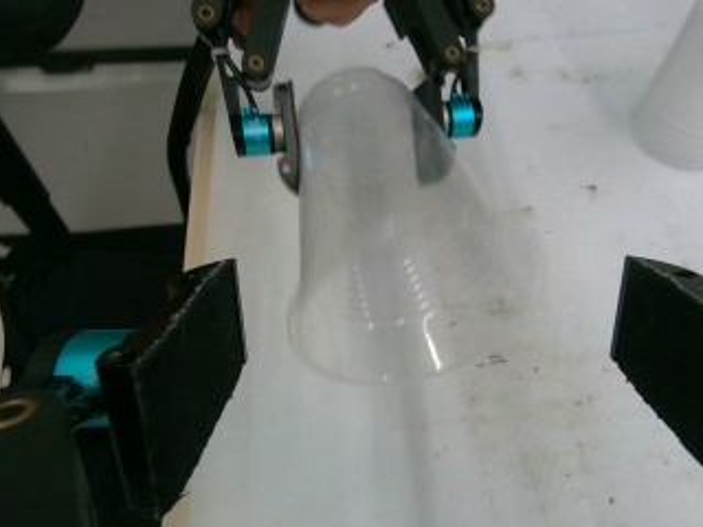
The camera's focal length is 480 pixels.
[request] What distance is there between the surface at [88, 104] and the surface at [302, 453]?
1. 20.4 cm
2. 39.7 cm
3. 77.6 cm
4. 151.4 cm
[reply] 4. 151.4 cm
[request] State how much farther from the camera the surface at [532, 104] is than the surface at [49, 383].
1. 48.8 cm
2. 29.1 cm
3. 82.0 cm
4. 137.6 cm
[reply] 2. 29.1 cm
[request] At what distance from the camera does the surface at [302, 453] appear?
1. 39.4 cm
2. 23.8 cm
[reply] 2. 23.8 cm
